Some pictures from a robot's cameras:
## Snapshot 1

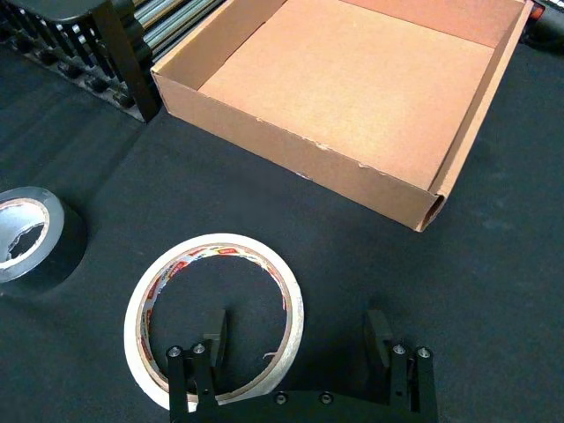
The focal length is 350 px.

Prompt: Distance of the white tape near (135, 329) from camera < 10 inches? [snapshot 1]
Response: yes

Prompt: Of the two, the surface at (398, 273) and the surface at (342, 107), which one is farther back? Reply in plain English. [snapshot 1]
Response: Of the surface at (398, 273) and the surface at (342, 107), the one farther from the camera is the surface at (342, 107).

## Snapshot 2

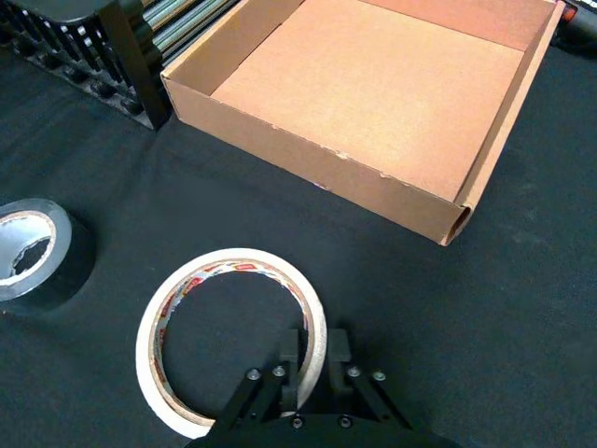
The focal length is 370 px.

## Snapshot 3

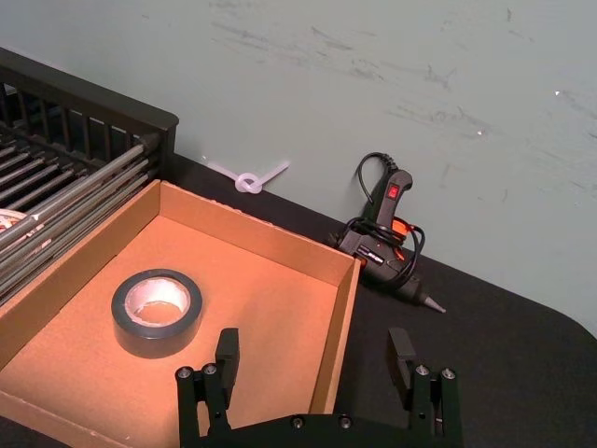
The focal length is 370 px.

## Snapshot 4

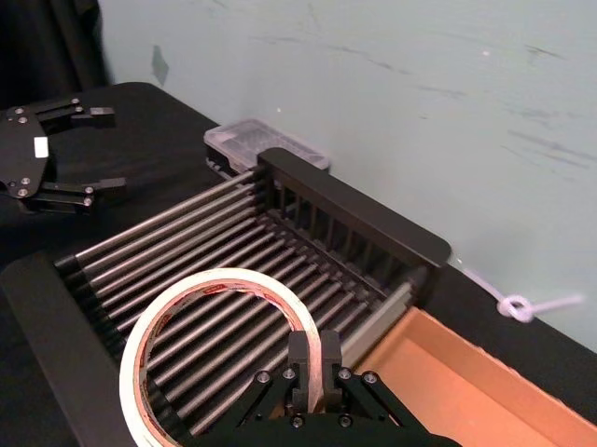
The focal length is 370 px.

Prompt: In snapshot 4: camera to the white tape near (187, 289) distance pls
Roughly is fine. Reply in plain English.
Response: The white tape near (187, 289) has a depth from the camera of 7 inches.

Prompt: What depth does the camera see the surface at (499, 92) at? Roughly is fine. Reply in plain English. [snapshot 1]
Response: The range from the camera to the surface at (499, 92) is 10 inches.

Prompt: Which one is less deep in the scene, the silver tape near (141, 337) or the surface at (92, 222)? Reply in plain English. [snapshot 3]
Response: For the silver tape near (141, 337) versus the surface at (92, 222), closer to the camera is the silver tape near (141, 337).

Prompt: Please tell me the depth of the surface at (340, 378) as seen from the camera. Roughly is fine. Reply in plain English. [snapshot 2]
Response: In camera coordinates, the surface at (340, 378) has a depth of 6 inches.

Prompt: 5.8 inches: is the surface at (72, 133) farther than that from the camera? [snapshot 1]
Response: yes

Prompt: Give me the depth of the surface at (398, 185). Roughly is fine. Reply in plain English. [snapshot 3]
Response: The surface at (398, 185) is at a depth of 14 inches.

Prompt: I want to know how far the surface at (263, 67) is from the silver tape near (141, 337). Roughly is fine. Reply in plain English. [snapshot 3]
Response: A straight line from the surface at (263, 67) to the silver tape near (141, 337) would be 10 inches long.

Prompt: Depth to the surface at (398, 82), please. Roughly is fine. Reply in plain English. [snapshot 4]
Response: Looking through the camera, the surface at (398, 82) is about 14 inches away.

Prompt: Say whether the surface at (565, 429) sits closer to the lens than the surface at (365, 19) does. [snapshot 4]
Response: yes

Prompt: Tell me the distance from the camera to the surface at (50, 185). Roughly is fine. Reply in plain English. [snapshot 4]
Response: The range from the camera to the surface at (50, 185) is 11 inches.

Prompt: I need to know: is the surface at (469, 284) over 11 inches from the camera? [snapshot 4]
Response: yes

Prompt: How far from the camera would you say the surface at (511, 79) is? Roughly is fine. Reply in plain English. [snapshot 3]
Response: The z-distance from the camera to the surface at (511, 79) is 12 inches.

